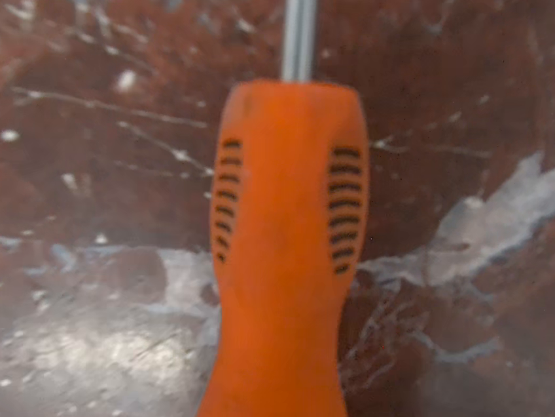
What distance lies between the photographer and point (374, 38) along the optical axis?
8.1 centimetres

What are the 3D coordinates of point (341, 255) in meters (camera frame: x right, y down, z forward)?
(0.009, 0.006, 0.061)

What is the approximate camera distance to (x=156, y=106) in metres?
0.084

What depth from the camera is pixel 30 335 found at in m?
0.094

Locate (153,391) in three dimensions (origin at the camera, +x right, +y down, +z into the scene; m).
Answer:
(-0.028, 0.039, 0.095)

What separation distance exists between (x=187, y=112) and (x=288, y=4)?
0.024 meters

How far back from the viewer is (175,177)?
86 millimetres

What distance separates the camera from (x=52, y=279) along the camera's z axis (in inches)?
3.60

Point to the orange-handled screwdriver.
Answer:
(281, 296)

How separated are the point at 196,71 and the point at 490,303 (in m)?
0.069

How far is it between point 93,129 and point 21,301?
0.129 feet

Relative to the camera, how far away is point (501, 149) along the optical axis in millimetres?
83

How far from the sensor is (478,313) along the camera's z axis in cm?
8.8

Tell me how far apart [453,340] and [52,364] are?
8.8 cm

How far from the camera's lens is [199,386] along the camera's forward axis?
0.094 meters
